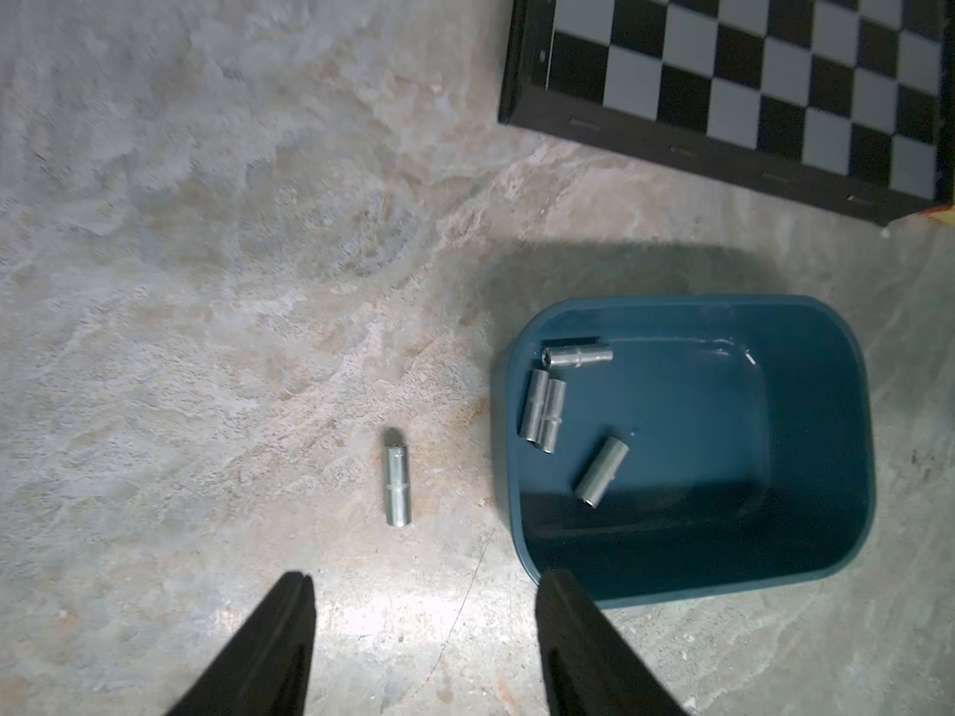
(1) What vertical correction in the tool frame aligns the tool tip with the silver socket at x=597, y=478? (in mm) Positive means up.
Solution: -107
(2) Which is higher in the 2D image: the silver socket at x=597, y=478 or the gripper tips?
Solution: the silver socket at x=597, y=478
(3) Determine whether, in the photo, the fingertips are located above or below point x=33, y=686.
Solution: above
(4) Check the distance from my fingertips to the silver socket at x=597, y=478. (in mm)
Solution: 224
